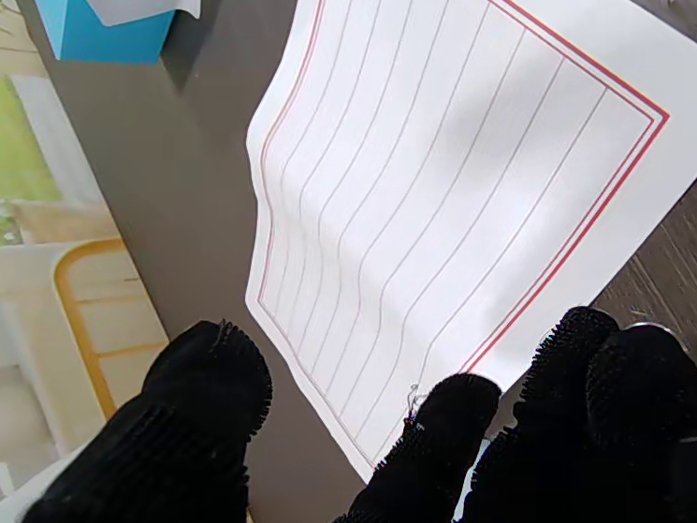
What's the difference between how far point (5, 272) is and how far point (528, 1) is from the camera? About 32.9 centimetres.
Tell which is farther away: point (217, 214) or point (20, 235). Point (20, 235).
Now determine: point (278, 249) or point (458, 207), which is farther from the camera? Point (278, 249).
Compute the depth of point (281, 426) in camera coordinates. About 35.5 centimetres.
